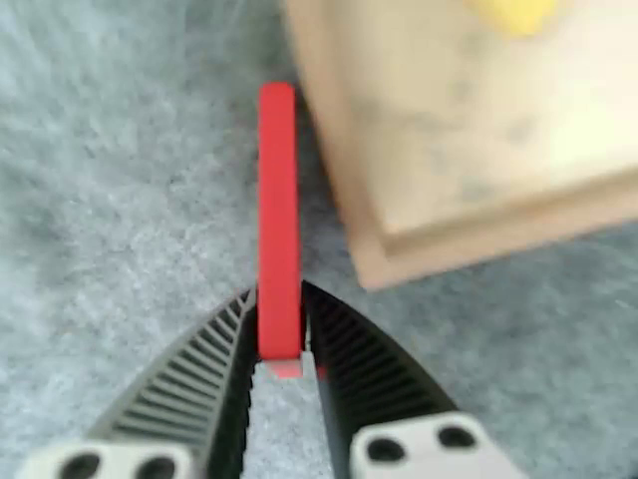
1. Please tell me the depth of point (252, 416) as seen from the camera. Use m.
0.173 m.
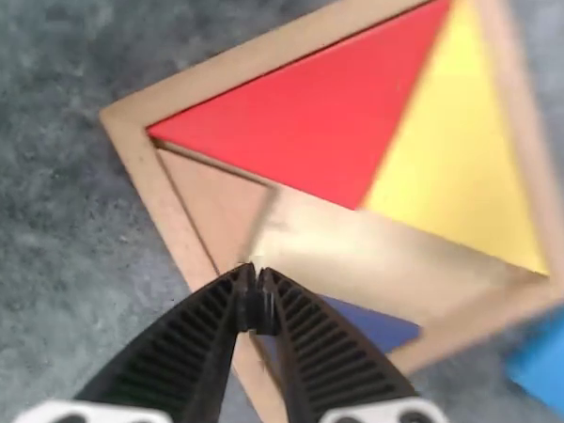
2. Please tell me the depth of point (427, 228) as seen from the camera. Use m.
0.137 m.
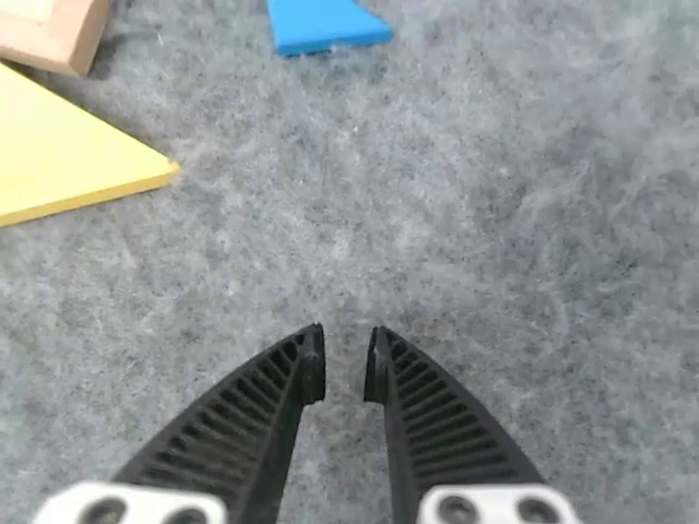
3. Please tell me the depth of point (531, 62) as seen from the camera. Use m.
0.154 m.
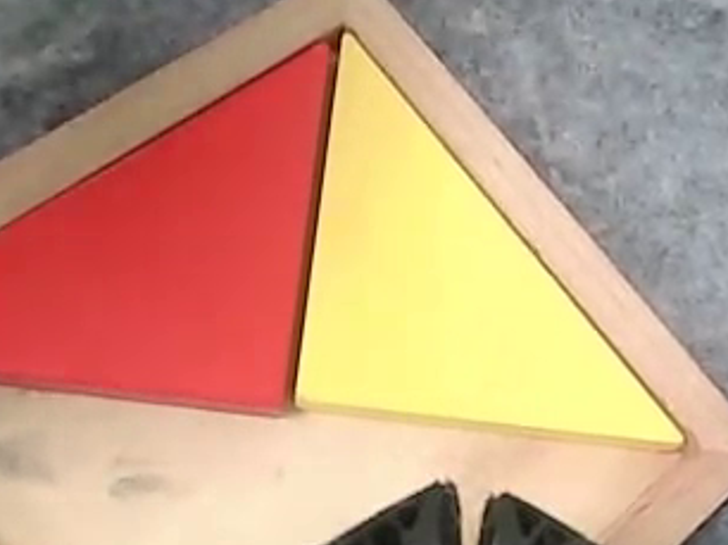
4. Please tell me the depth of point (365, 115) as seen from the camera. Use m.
0.196 m.
